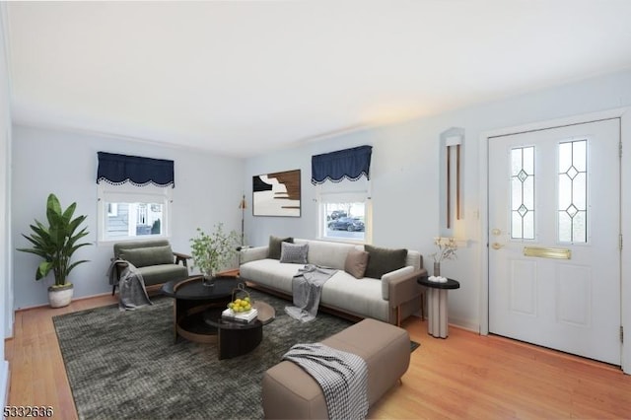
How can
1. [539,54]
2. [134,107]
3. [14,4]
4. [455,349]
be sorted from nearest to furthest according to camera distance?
1. [14,4]
2. [539,54]
3. [455,349]
4. [134,107]

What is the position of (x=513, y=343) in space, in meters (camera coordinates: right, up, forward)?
(2.01, -1.36, 2.97)

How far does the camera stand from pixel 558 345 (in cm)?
279

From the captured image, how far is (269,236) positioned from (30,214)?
3.57 metres

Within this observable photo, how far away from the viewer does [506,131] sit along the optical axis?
3.08 meters

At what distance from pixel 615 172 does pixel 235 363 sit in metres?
3.70

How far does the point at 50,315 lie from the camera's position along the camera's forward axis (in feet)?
12.1

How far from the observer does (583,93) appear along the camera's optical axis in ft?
8.79

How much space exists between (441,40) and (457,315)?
2866 millimetres

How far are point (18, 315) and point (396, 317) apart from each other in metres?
4.70

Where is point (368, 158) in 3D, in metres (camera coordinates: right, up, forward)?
(0.76, 0.74, 4.19)

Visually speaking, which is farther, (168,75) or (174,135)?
(174,135)

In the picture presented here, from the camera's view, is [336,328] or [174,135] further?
[174,135]

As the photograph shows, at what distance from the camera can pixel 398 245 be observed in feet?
13.1

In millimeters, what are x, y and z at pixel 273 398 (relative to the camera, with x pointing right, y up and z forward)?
(-239, -1075, 1663)

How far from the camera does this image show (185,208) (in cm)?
560

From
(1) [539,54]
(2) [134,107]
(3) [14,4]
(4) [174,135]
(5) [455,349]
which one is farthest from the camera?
(4) [174,135]

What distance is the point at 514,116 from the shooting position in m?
3.05

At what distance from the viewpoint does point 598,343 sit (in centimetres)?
259

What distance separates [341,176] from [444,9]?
2.89 meters

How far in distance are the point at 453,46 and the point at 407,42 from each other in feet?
1.15

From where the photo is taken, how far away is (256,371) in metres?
2.42

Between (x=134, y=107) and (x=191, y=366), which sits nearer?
(x=191, y=366)
